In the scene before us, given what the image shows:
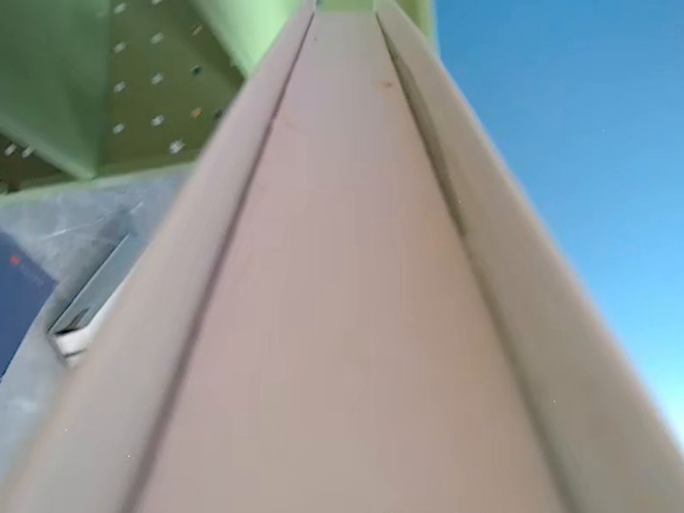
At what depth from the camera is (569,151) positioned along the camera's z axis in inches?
31.99

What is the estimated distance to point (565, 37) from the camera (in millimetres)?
823

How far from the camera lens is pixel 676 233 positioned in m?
0.78

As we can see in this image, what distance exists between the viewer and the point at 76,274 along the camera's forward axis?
56.5 centimetres

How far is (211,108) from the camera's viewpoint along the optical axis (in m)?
0.41

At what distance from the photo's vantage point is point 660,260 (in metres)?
0.78

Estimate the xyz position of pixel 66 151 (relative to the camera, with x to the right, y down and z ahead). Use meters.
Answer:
(-0.177, -0.061, 0.385)

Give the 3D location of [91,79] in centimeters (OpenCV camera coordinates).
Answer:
(-17.4, -11.3, 42.1)

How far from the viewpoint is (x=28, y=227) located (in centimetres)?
51.2

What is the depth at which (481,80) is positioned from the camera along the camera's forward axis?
0.85 metres

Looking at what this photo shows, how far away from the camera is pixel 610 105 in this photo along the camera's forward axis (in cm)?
80.4

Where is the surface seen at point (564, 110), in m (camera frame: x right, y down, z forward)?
(0.306, -0.183, 0.817)
